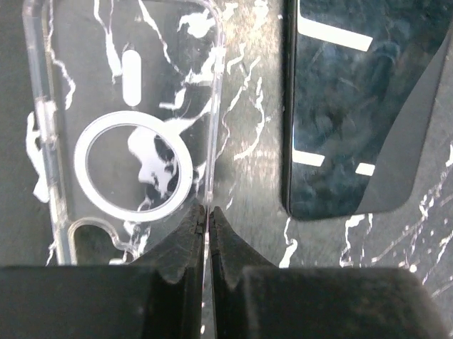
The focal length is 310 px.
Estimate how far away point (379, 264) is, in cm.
20.0
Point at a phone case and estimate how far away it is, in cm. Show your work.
Pixel: (127, 55)
Opposite edges: (40, 132), (216, 132)
Apparent size = 216 - 40 = 176 px
Physical size ≈ 8.1 cm
Depth = focal length × physical size / apparent size = 310 × 8.1 / 176 = 14.3 cm
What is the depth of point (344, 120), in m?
0.14
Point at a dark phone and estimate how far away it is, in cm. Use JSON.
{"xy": [367, 43], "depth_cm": 13.1}
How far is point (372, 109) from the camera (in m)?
0.14
